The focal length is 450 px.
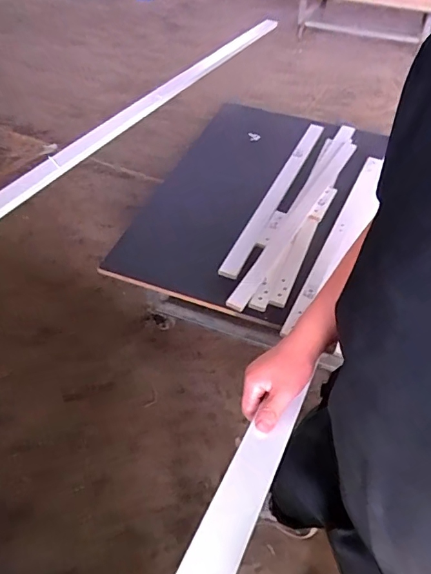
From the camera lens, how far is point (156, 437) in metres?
1.573

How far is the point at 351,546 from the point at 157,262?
60.17 inches

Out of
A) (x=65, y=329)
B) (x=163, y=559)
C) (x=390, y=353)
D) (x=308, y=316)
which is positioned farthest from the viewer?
(x=65, y=329)

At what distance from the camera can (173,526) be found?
4.503ft

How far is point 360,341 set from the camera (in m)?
0.351

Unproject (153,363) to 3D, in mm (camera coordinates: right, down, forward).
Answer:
(-243, 299, 1742)

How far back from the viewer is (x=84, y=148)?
1.152 m

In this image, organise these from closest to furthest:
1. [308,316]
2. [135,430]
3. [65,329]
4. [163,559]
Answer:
[308,316], [163,559], [135,430], [65,329]

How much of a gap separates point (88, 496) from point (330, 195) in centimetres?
136.3

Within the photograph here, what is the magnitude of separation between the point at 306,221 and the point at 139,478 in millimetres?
1050

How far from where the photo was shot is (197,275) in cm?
198.6

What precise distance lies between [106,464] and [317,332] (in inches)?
46.31

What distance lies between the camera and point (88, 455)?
1.515 meters

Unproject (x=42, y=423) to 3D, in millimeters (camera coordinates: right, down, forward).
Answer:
(-653, 516, 1685)

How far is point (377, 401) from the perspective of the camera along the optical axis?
0.331 m

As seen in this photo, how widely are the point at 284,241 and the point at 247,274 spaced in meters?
0.210

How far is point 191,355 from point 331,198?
2.678 feet

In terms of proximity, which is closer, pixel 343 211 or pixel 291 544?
pixel 291 544

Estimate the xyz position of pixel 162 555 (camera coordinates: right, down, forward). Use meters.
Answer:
(-0.156, 0.798, 1.323)

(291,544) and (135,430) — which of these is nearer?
(291,544)

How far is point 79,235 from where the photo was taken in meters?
2.386

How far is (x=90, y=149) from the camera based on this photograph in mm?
1167

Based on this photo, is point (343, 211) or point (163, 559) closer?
point (163, 559)
